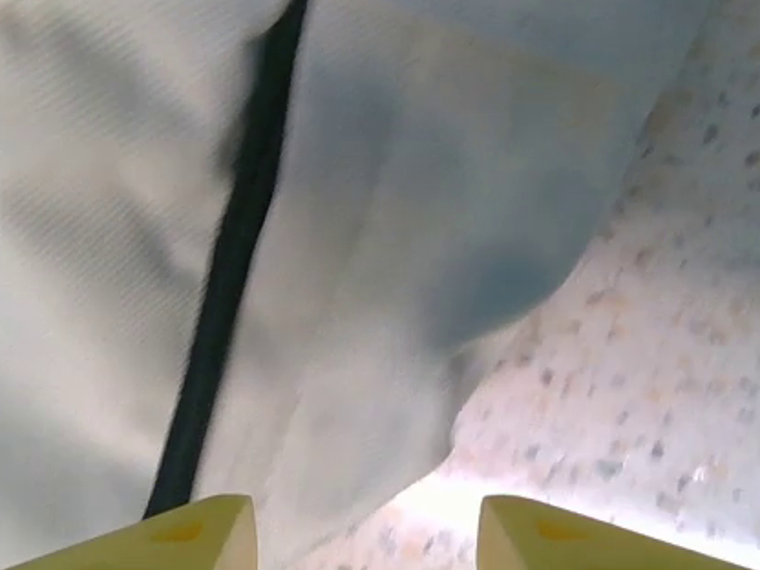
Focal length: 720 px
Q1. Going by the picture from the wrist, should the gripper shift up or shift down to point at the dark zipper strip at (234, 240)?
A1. up

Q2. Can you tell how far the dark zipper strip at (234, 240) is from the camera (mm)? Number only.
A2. 126

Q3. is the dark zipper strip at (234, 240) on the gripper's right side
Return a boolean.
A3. False

